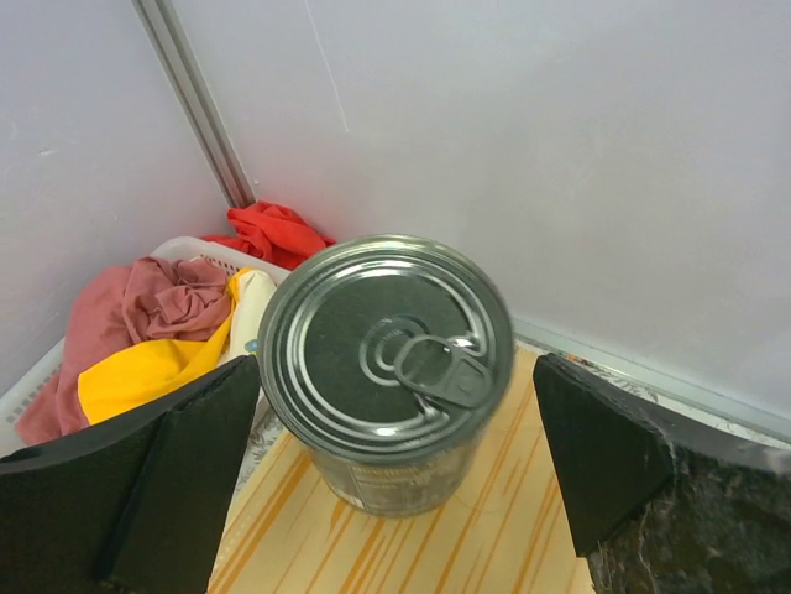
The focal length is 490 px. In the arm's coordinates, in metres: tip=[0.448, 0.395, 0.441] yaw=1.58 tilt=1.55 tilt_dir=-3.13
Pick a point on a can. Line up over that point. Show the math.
Can: at (386, 337)
Where the gripper would land: (400, 376)
Gap right in the image: about -0.005 m
Gap up in the image: about 0.015 m
Image right, in the arm's axes = (cos(yaw), sin(yaw)) = (cos(1.58), sin(1.58)) = (-0.009, 1.000)
Image up, in the arm's axes = (-sin(yaw), cos(yaw)) = (-1.000, -0.009)
Move = gap right * image right + gap up * image up = -0.005 * (-0.009, 1.000) + 0.015 * (-1.000, -0.009) = (-0.015, -0.005) m
Target = tip + move = (0.448, 0.395) + (-0.015, -0.005) = (0.433, 0.390) m
Distance to move = sqrt((-0.015)^2 + (-0.005)^2) = 0.016 m
Already lined up (within 0.02 m)? 0.016 < 0.02, so yes
